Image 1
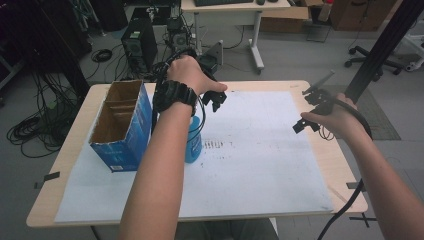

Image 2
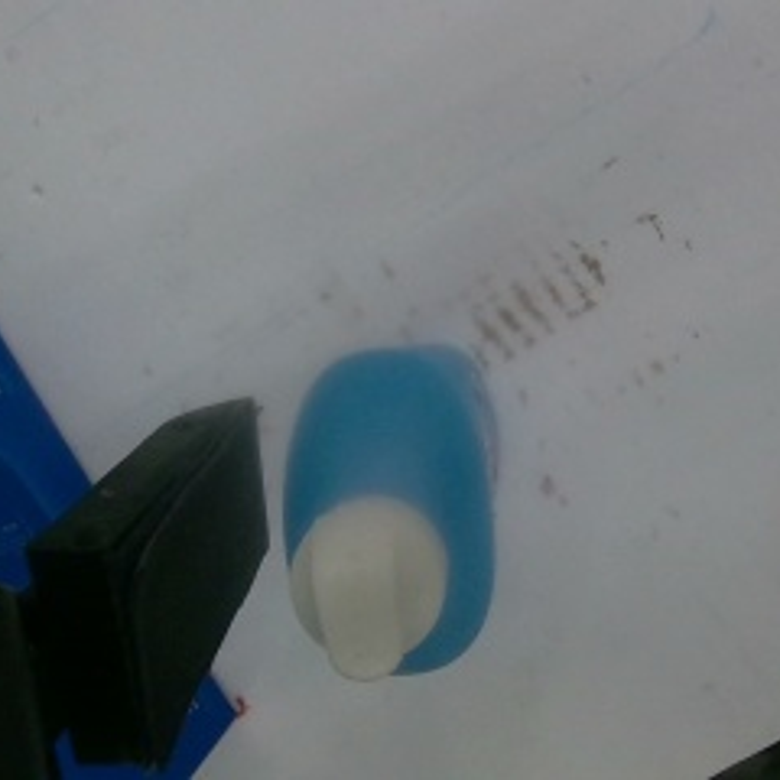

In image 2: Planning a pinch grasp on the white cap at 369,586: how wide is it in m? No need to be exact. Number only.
0.03
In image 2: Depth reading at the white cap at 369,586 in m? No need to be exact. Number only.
0.14
